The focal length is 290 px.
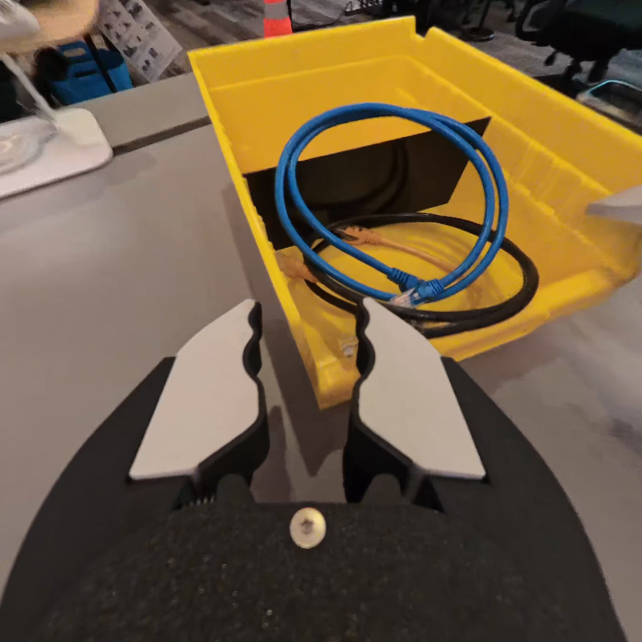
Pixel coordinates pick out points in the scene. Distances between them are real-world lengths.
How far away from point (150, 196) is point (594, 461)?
42.2cm

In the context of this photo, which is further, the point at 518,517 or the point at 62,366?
the point at 62,366

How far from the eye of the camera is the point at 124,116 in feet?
1.309

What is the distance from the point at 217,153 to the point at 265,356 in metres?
0.278

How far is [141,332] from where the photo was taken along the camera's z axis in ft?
0.718

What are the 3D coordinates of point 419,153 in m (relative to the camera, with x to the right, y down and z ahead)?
(0.076, -0.131, 0.233)

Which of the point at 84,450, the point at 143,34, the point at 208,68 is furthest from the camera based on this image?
the point at 143,34

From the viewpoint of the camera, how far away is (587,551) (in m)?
0.051

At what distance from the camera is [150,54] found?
5.548ft

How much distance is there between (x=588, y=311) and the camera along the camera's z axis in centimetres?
23.2

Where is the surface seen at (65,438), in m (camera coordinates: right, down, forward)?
(-0.161, 0.074, 0.177)

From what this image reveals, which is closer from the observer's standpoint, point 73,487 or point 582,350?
point 73,487

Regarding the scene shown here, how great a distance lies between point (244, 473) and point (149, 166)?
387 mm

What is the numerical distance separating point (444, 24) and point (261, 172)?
11.392 feet

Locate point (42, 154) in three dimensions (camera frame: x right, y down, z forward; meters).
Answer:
(-0.334, -0.198, 0.341)

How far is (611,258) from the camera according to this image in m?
0.181

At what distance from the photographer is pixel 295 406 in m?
0.191

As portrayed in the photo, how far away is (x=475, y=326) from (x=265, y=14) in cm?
194.3

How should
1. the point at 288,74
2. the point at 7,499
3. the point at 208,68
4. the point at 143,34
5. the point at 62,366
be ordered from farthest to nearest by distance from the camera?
the point at 143,34 > the point at 288,74 > the point at 208,68 > the point at 62,366 > the point at 7,499

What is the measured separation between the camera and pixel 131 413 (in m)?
0.072

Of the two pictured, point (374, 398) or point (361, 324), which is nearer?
point (374, 398)

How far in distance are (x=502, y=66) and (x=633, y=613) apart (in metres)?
0.327

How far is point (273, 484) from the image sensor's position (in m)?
0.167
